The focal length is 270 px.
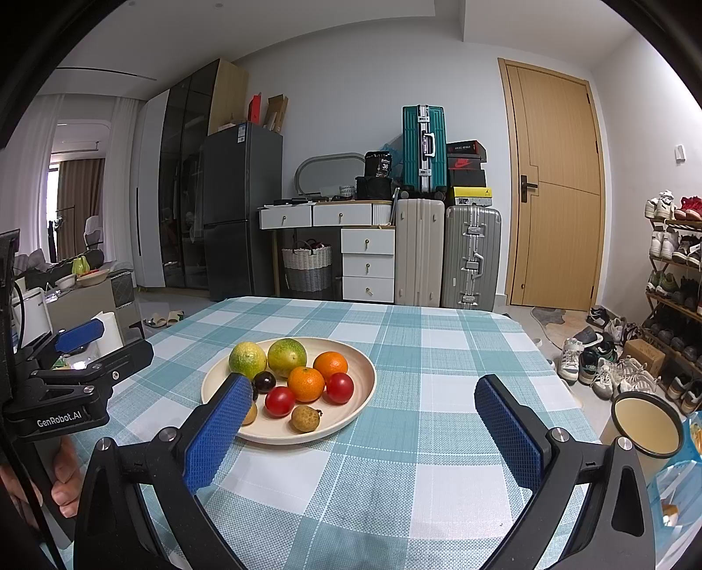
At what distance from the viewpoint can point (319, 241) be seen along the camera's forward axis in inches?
80.78

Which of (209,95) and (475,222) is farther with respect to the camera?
(209,95)

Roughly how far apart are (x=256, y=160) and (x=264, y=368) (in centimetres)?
192.9

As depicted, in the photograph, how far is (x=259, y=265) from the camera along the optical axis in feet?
6.302

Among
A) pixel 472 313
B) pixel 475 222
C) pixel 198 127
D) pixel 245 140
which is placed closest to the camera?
pixel 472 313

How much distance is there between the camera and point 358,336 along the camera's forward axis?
0.437 m

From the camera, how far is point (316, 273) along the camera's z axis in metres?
1.783

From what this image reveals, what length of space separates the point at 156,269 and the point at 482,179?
3.051 m

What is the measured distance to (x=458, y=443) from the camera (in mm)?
212

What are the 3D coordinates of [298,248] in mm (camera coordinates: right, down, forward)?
(-449, -382, 1800)

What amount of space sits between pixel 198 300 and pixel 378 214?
1.680m

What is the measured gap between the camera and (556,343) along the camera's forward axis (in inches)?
50.16

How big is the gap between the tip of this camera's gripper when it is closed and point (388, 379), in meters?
0.200

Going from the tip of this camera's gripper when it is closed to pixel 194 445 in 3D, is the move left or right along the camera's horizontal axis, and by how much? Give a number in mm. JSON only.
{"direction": "left", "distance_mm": 46}

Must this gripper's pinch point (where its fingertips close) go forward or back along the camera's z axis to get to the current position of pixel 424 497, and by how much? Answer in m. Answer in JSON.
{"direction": "forward", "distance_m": 0.030}

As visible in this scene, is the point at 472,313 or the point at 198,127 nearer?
the point at 472,313

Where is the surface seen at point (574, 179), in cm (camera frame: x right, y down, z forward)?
(168.8, -99.4, 149.7)

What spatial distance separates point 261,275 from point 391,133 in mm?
1495

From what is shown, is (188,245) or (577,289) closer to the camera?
(577,289)

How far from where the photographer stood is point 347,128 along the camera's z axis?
183.9 cm

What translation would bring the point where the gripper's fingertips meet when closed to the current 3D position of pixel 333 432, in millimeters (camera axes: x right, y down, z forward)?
(-27, 74, 83)

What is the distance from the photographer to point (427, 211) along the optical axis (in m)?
1.478

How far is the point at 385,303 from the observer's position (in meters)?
1.746

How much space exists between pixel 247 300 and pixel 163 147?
2.615m

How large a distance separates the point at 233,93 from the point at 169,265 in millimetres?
1818

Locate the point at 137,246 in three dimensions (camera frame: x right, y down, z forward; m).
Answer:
(-2.555, -0.645, 2.187)

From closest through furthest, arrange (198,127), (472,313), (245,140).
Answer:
(472,313), (245,140), (198,127)
